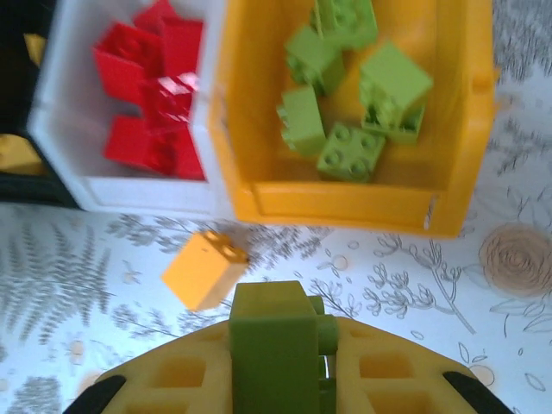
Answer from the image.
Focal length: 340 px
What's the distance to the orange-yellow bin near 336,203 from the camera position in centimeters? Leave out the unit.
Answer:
17.2
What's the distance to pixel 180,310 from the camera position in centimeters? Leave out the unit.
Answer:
23.6
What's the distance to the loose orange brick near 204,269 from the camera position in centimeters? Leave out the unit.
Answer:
20.1
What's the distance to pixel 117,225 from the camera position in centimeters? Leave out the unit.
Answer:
26.6
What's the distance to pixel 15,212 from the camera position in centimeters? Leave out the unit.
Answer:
30.3
